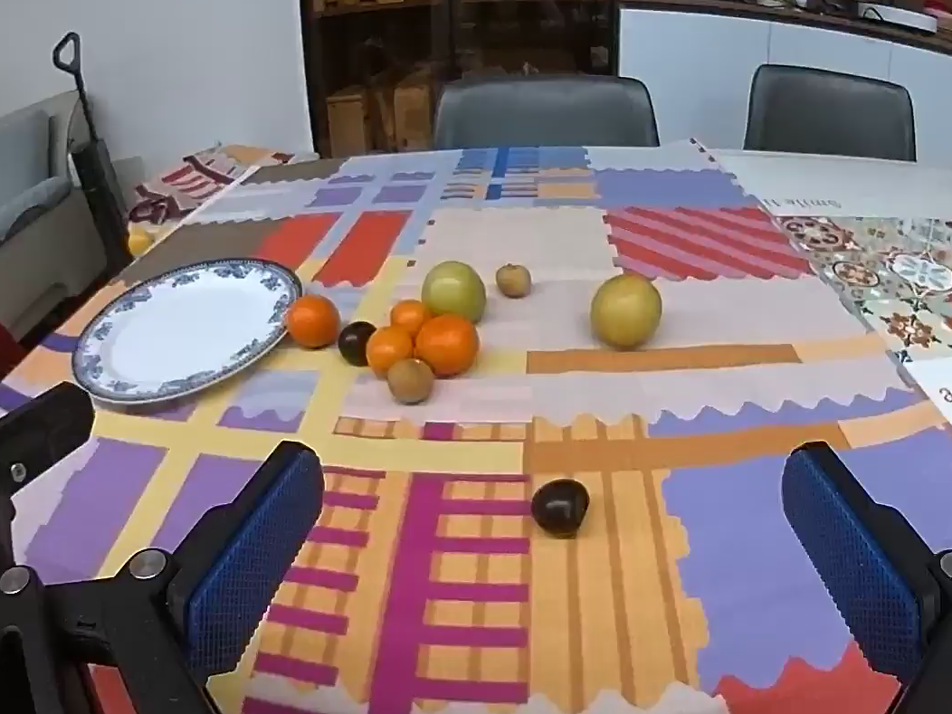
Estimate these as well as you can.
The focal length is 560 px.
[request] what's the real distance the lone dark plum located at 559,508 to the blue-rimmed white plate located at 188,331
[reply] 34.3 cm
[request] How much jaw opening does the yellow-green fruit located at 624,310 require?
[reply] 4.9 cm
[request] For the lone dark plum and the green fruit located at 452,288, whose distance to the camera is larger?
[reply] the green fruit
